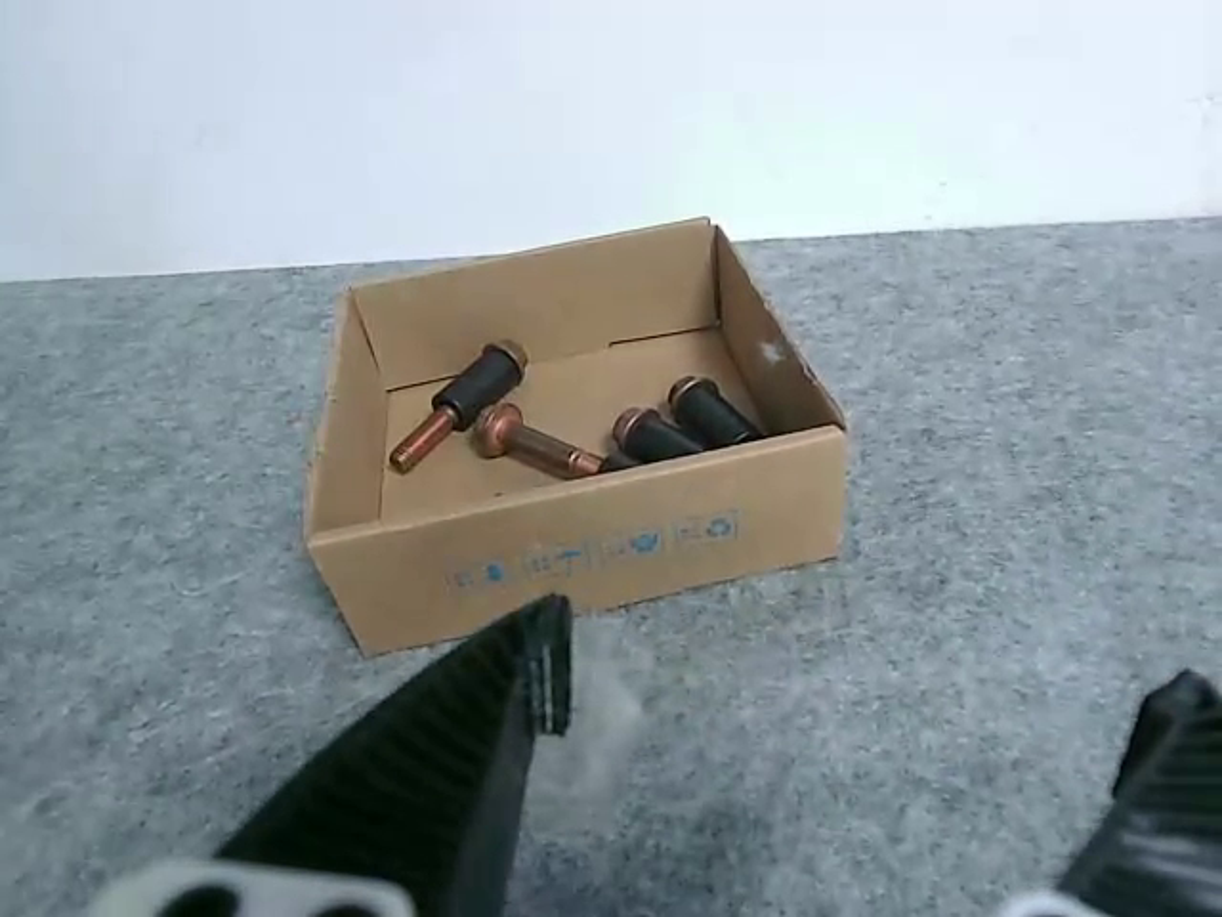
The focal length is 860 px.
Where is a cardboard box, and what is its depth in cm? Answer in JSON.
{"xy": [440, 549], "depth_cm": 23.7}
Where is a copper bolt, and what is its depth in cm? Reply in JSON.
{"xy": [503, 434], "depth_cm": 31.9}
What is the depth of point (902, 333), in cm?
36.3
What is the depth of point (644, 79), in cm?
40.2
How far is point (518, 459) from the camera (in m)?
0.32
